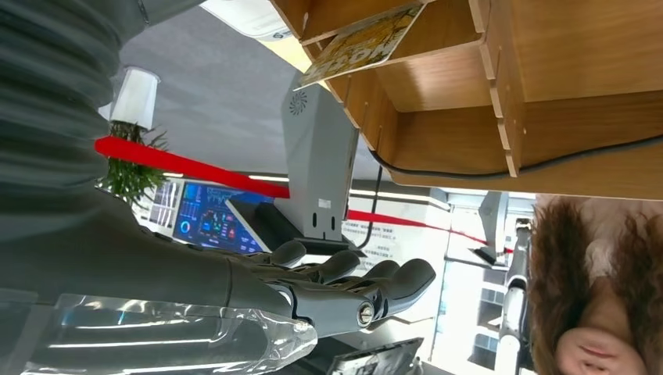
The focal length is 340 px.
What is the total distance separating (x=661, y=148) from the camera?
168 millimetres

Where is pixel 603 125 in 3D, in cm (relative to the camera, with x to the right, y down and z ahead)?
(15.1, -3.7, 18.4)

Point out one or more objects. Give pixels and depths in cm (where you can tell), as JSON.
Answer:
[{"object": "yellow-printed card", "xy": [362, 43], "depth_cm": 14.1}, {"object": "box", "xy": [469, 85]}]

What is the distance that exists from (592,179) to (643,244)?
0.610m

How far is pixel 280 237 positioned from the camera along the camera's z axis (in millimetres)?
1036

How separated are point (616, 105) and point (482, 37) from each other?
0.343 feet

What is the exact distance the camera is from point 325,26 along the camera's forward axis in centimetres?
17.3

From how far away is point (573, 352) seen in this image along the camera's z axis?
0.620m

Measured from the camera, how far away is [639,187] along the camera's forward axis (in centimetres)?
17.0

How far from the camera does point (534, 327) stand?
0.698m

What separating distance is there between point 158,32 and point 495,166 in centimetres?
221.3

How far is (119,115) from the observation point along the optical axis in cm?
252.3

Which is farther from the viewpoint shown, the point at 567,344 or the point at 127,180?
the point at 127,180

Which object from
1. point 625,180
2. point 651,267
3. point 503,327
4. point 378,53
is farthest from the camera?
point 503,327

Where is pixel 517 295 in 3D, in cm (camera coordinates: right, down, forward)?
(90.1, 50.0, 160.4)

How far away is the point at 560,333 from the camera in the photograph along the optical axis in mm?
660

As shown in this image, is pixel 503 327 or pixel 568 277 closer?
pixel 568 277

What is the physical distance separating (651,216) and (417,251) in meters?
4.850
